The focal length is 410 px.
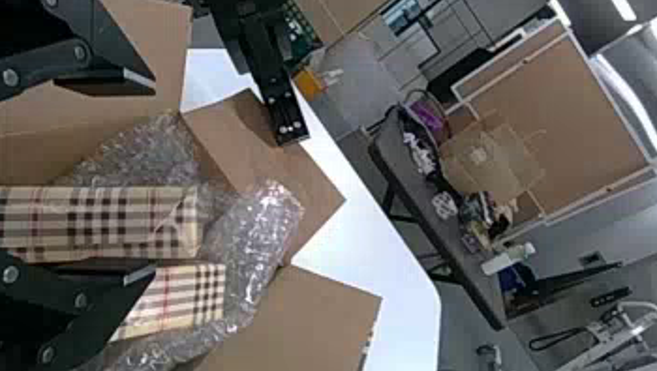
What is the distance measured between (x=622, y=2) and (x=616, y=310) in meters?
3.10

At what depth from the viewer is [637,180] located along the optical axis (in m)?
3.13

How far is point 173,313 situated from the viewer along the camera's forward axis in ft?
0.64

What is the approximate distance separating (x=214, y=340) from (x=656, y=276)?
4761 mm

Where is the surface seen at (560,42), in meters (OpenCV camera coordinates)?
(1.697, -1.054, 2.940)

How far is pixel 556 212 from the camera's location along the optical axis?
335.8 centimetres

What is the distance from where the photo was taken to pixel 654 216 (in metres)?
4.59

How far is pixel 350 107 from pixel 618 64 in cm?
254.9

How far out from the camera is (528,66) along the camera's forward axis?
305.1 centimetres

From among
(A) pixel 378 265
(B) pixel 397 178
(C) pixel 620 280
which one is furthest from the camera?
(C) pixel 620 280

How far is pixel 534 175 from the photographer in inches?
69.22

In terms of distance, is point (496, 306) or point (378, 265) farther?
point (496, 306)

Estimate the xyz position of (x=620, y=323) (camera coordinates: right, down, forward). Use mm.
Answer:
(2080, 984, 2915)

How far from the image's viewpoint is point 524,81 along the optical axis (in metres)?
3.10

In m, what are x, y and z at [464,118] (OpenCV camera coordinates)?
(1.119, -0.551, 3.342)

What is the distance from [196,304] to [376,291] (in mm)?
447

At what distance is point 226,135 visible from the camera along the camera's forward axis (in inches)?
12.29

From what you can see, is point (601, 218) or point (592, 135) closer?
point (592, 135)

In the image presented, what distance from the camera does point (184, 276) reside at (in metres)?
0.20

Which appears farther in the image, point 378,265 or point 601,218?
point 601,218

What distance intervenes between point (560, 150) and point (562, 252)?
7.384 ft

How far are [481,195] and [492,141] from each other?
0.761 ft

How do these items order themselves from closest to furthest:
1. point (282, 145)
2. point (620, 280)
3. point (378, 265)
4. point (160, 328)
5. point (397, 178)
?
point (160, 328), point (282, 145), point (378, 265), point (397, 178), point (620, 280)
